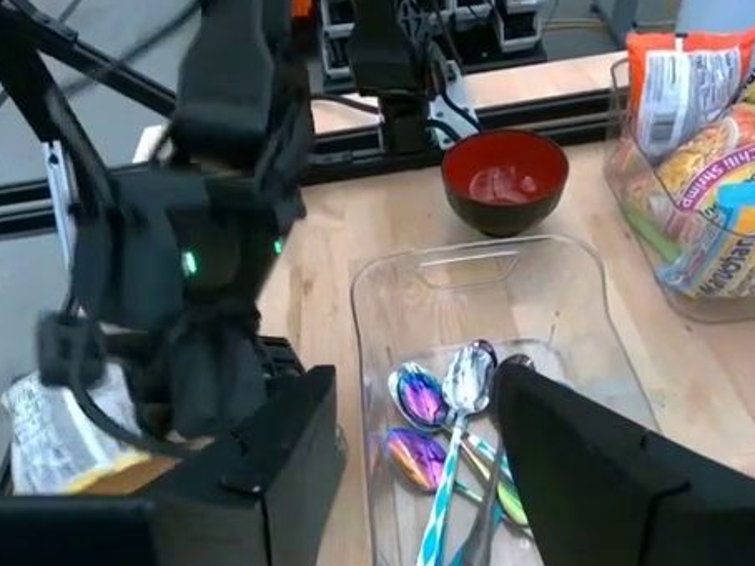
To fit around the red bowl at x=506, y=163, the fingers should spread 11 centimetres.
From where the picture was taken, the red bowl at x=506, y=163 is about 53 centimetres away.
